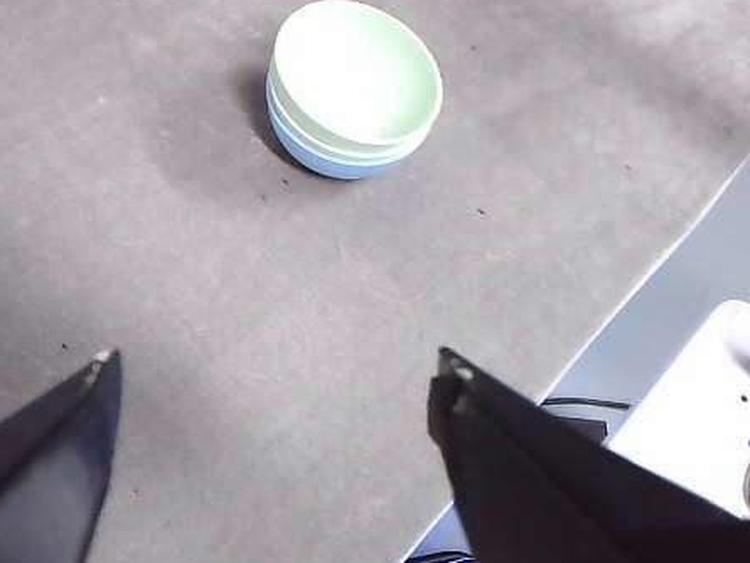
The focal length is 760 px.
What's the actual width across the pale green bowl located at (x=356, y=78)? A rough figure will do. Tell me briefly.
Edge to edge, the pale green bowl located at (x=356, y=78) spans 6 in.

